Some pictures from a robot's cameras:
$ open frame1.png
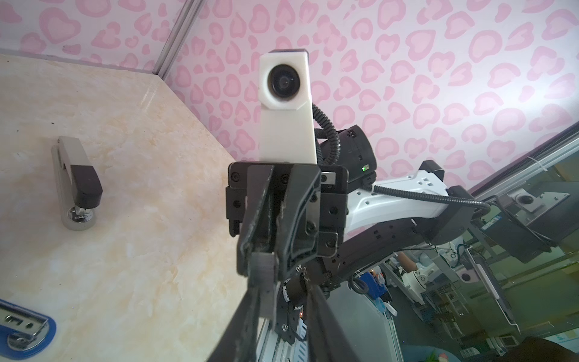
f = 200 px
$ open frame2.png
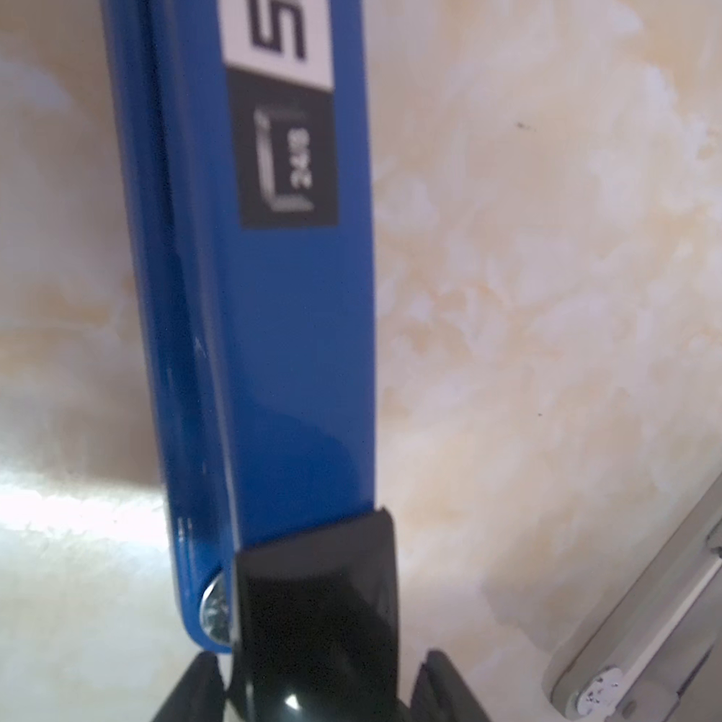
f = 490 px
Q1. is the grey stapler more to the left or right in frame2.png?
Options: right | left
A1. right

